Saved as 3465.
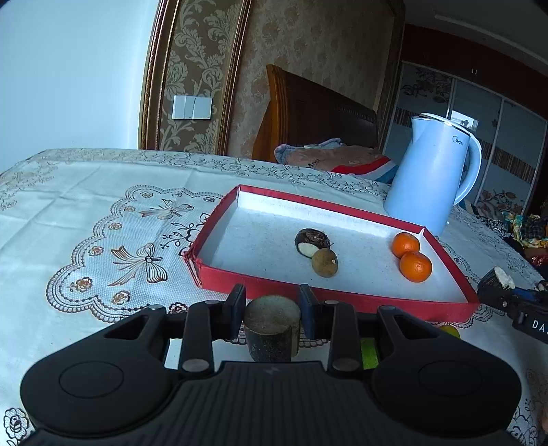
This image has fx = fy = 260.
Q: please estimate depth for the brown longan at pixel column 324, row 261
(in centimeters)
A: approx. 26.1 cm
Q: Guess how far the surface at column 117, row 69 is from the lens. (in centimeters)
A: approx. 60.5 cm
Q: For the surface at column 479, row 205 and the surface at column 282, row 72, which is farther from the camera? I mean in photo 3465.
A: the surface at column 479, row 205
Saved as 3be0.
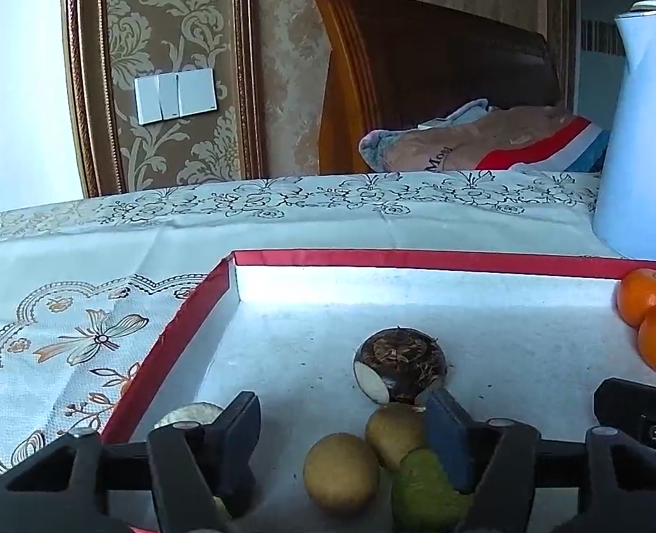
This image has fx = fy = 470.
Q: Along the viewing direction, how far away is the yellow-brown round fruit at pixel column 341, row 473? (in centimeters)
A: approx. 15.3 cm
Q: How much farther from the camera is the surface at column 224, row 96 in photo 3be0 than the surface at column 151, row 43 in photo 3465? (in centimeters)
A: 32.8 cm
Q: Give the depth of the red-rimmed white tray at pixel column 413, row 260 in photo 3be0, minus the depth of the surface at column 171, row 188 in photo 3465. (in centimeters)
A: -11.8 cm
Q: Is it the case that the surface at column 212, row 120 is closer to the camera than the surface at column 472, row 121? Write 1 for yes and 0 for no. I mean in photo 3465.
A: 1
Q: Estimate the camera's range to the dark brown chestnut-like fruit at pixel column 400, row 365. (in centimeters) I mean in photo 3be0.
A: approx. 20.4 cm
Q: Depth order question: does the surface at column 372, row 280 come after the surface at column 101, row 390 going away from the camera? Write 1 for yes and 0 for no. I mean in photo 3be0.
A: 1
